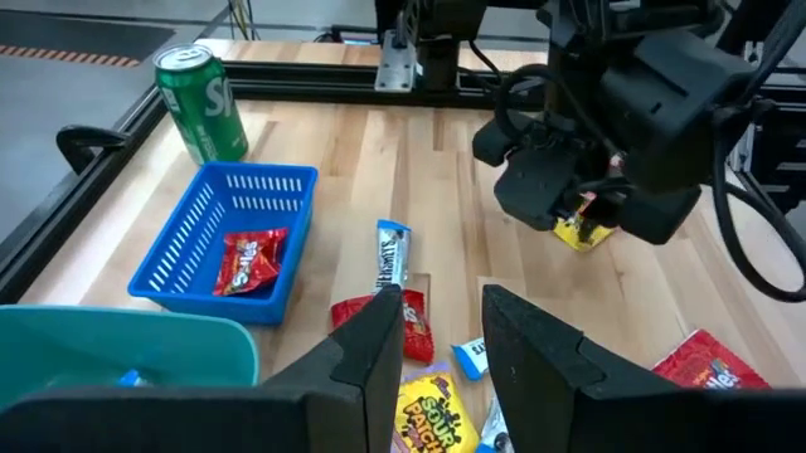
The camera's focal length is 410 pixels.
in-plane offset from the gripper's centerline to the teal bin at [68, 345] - left: 24.9 cm; down: 11.8 cm
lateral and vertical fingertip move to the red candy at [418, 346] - left: 0.1 cm; down: 13.8 cm
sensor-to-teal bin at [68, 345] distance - 28.5 cm
